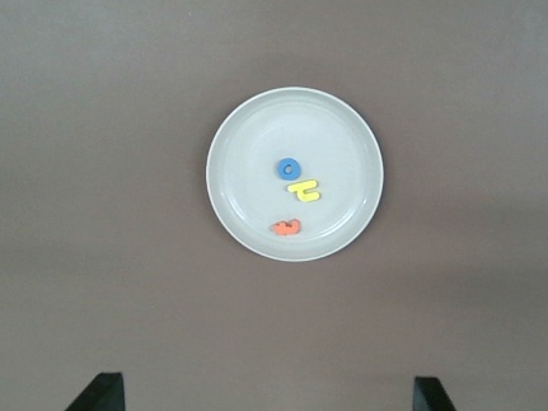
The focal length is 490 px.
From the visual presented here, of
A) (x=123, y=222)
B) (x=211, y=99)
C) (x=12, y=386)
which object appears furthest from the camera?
(x=12, y=386)

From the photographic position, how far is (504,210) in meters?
0.567

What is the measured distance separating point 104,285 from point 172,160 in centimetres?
18.4

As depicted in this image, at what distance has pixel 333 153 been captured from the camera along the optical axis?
565 mm

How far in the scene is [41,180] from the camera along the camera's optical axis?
1.979 ft

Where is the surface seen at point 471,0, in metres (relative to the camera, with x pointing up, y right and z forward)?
(0.222, 0.213, 0.518)

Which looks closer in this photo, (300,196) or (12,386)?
(300,196)

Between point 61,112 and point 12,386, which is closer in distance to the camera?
point 61,112

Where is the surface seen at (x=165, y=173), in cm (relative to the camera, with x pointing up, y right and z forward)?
(3.7, -12.7, 59.0)

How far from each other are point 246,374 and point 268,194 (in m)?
0.244

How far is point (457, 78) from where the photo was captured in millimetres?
538

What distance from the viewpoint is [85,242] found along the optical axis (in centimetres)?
61.8

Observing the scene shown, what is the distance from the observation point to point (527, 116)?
541 millimetres

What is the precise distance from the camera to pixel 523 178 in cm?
55.7

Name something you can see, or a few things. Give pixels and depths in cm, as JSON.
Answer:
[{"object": "beige plate", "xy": [234, 208], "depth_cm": 58.6}]

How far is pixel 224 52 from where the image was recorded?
0.552 m

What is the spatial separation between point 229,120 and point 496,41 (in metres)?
0.307

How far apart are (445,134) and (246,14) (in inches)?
10.25
